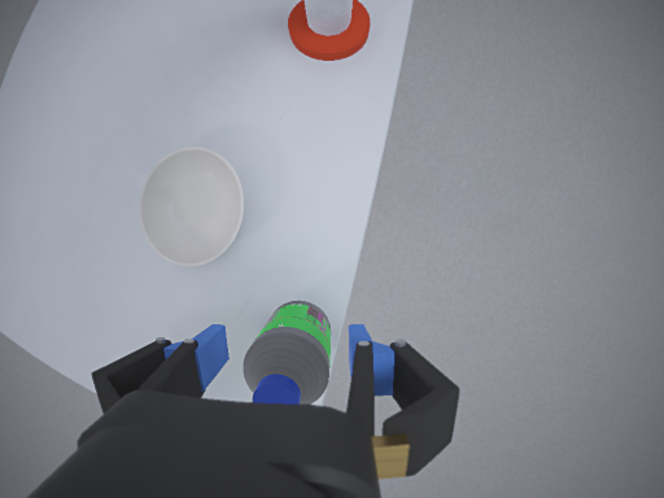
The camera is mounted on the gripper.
What's the length of the vector from the bowl at pixel x=191, y=206 to the bottle at pixel x=291, y=355 in centimetres? Digits only.
19.8
distance camera the bowl at pixel x=191, y=206
Report lengths in centimetres. Digits only.
31.2
Find which of the spot at x=237, y=127 and the bottle at pixel x=291, y=355 lies farther from the camera.
spot at x=237, y=127
What's the depth to the spot at x=208, y=205 in centimetres? Digits only.
31.2
Which object has the greater depth, the spot at x=226, y=9 or the spot at x=586, y=409?
spot at x=586, y=409
distance camera the spot at x=576, y=272
Report lengths in centimetres. Digits only.
102.0
Let me know the depth of the spot at x=601, y=370. Report lengths in centimetres. Digits only.
105.4
What's the range from the camera to the spot at x=475, y=78 in centimetres? Digits only.
97.0
